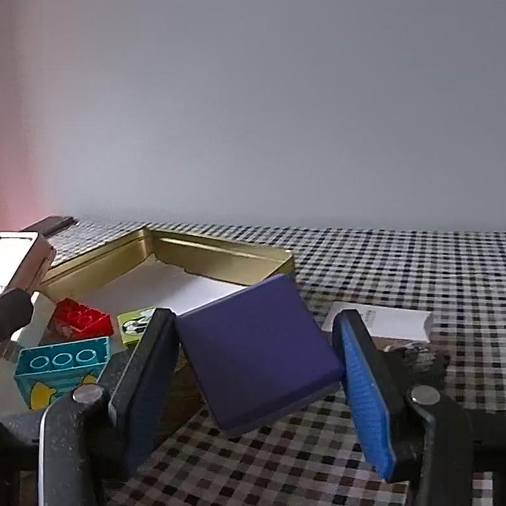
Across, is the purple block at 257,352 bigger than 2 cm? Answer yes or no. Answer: Yes.
